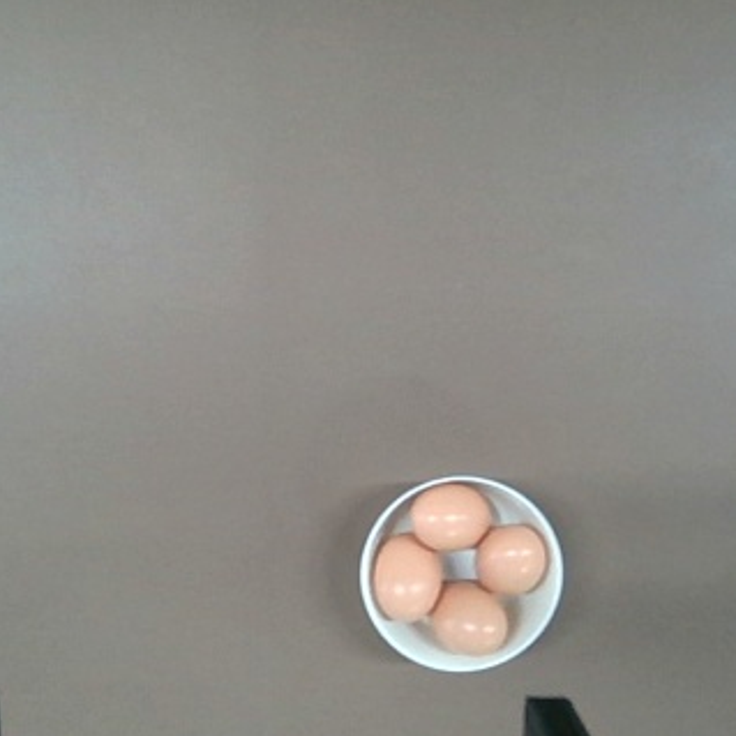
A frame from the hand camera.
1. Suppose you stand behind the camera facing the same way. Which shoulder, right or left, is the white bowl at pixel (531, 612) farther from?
left
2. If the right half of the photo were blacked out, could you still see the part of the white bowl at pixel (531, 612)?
no
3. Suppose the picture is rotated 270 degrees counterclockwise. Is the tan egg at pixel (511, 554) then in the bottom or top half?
bottom
